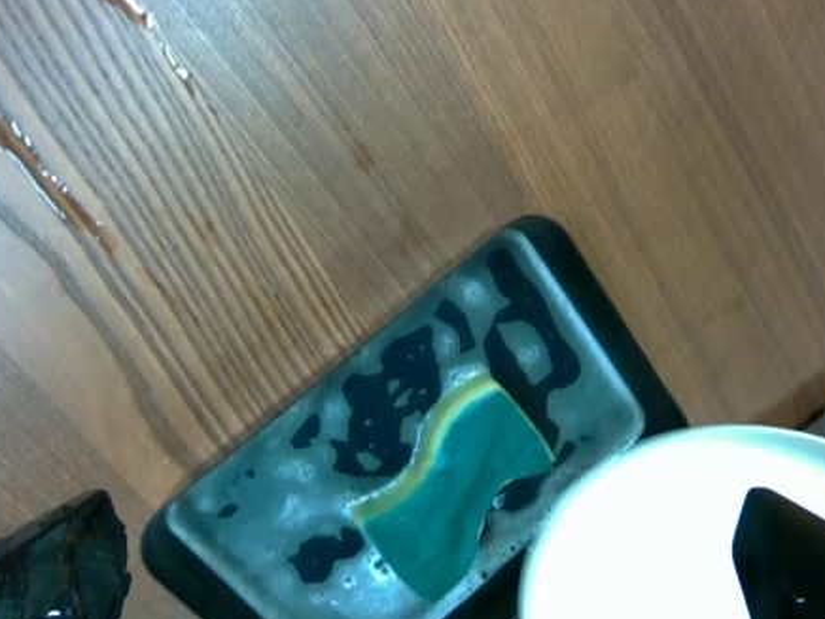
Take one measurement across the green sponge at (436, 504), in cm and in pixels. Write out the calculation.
Physical size ≈ 12.1 cm
Opposite edges: (388, 565), (516, 406)
Size in pixels = √((516 - 388)² + (565 - 406)²) = 204 px
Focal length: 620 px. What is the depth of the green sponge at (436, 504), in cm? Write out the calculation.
Depth = focal length · physical size / size in pixels = 620 · 12.1 / 204 = 36.8 cm
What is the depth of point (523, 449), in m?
0.377
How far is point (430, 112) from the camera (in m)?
0.338
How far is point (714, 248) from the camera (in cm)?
40.1
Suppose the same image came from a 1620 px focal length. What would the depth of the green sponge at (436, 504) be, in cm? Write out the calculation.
Depth = focal length · physical size / size in pixels = 1620 · 12.1 / 204 = 96.1 cm
